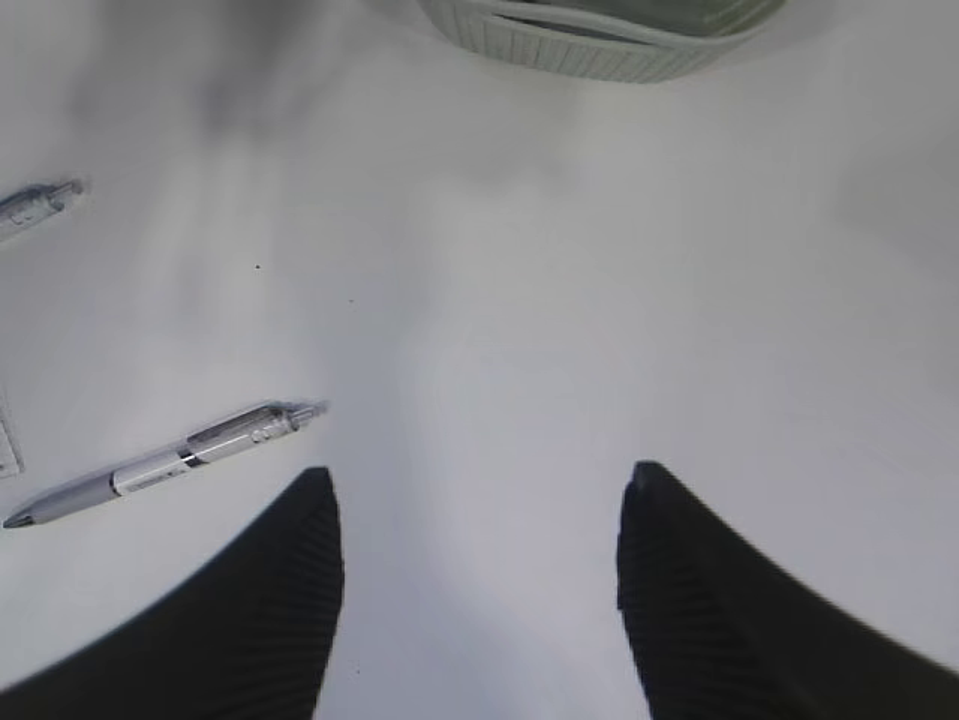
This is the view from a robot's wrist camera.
<question>Ignoring left-right and up-down, how far ahead of the fingers along the gripper's axis is the blue-grey pen? Report lengths in cm. Format: JSON</question>
<answer>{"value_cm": 19.1}</answer>
<question>Left or right: where is the blue-grey pen relative to the jaws? Format: JSON</question>
<answer>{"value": "left"}</answer>
